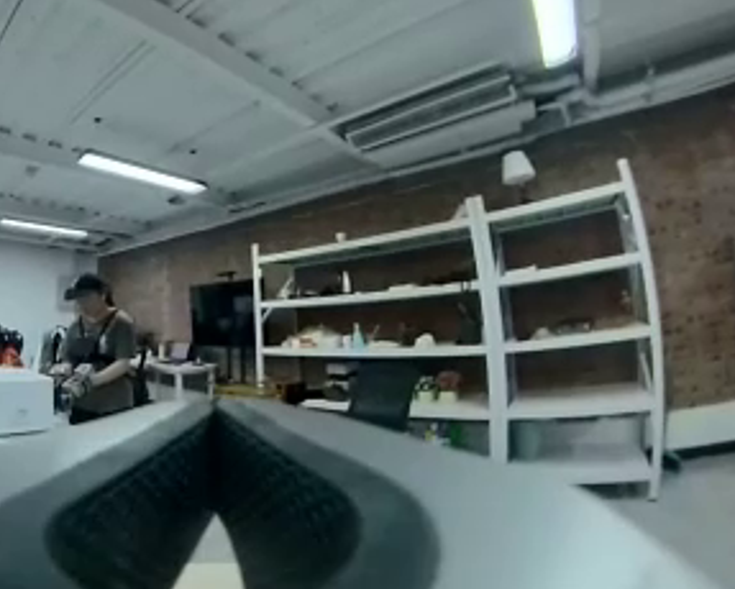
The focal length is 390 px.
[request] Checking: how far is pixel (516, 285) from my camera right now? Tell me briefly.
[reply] 3.11 metres or so.
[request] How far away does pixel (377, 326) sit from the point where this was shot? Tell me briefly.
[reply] Close to 3.30 metres.
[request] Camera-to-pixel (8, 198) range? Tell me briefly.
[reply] Looks like 3.25 metres.
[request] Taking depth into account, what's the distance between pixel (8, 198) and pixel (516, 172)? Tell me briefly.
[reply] Somewhere around 5.36 metres.
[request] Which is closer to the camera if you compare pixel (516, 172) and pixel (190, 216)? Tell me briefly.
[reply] It looks like pixel (516, 172) is nearer.
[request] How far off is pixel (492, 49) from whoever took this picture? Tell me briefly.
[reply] Somewhere near 2.32 metres.
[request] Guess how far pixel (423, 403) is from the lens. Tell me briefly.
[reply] Depth: 3.01 metres.
